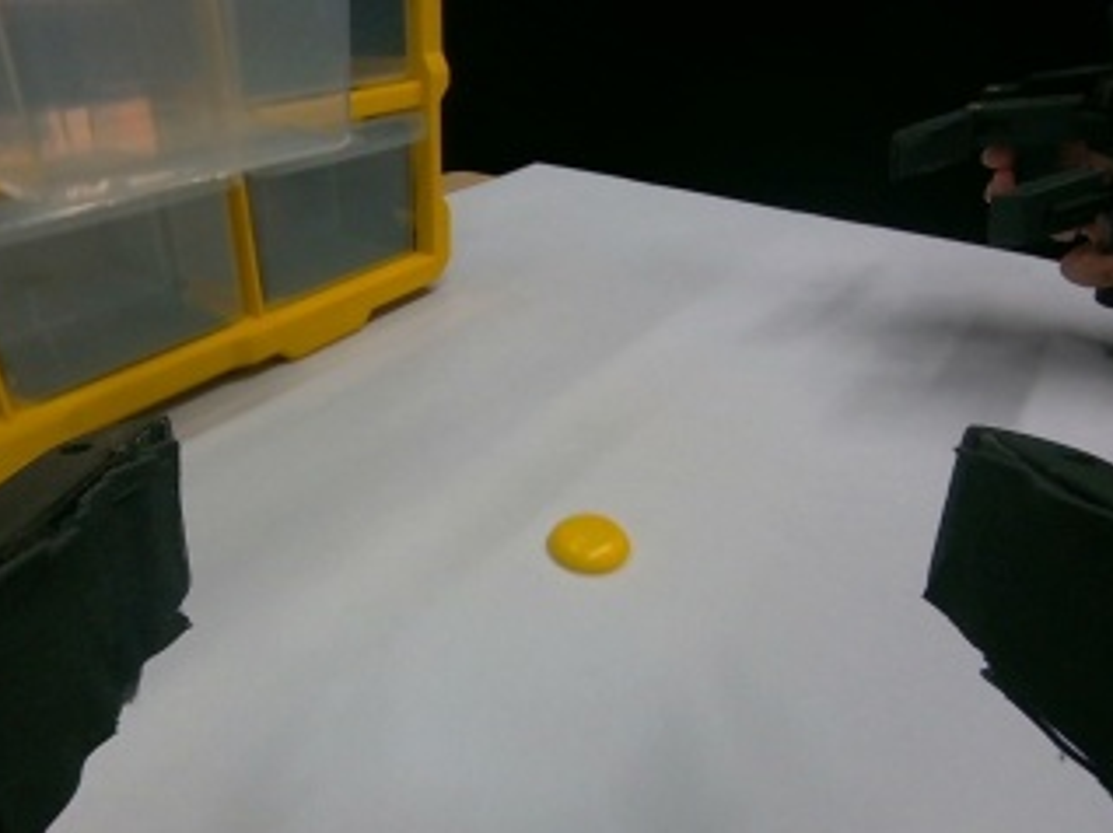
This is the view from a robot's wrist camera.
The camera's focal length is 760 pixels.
The true width of the yellow disc is 28 mm.
In this image, the depth of the yellow disc is roughly 269 mm.
